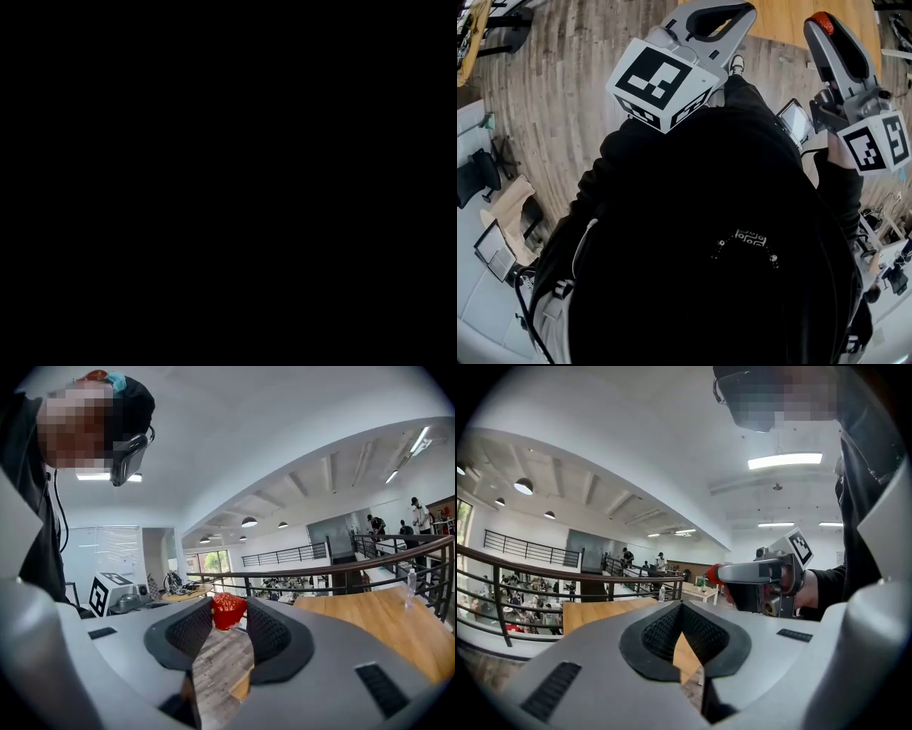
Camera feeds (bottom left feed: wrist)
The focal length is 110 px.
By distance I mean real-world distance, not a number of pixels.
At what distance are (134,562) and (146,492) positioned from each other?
1689 millimetres

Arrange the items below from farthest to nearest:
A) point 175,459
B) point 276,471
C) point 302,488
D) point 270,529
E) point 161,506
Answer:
point 270,529 > point 302,488 > point 161,506 > point 175,459 > point 276,471

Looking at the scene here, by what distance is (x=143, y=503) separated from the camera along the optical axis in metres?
2.285

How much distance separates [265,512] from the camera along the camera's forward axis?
17.844 ft

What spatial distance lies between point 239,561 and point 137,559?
6.064 metres

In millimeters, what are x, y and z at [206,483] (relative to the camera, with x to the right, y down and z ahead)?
(-384, -1181, 1925)

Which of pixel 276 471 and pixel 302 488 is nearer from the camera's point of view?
pixel 276 471

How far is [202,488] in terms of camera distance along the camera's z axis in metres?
2.039

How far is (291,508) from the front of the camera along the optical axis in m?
5.031

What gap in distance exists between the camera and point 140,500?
2226mm

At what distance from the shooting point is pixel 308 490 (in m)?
3.900

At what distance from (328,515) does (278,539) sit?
2.707 metres

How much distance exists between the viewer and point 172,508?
2723mm

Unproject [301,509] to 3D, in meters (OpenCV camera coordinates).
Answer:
(3.546, -1.877, 4.731)

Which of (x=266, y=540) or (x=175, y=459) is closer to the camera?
(x=175, y=459)

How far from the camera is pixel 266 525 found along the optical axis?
6128 mm

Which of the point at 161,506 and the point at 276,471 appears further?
the point at 161,506

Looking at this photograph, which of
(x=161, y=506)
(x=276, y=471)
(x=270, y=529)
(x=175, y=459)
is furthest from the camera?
(x=270, y=529)

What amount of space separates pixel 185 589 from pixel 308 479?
5.042 metres

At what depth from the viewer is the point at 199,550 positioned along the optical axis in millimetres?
5579

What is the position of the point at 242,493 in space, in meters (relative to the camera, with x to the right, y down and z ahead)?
(0.190, -0.708, 1.395)

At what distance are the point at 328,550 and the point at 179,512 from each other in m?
5.551

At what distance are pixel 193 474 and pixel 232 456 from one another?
1242 millimetres
